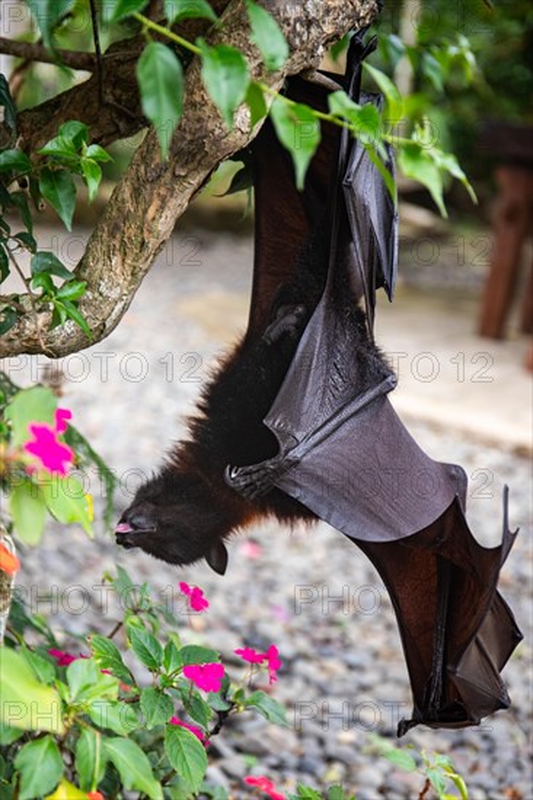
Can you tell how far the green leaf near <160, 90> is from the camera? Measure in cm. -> 97.9 centimetres
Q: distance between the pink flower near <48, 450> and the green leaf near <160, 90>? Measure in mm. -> 234 millimetres
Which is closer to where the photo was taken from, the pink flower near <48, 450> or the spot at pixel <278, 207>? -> the pink flower near <48, 450>
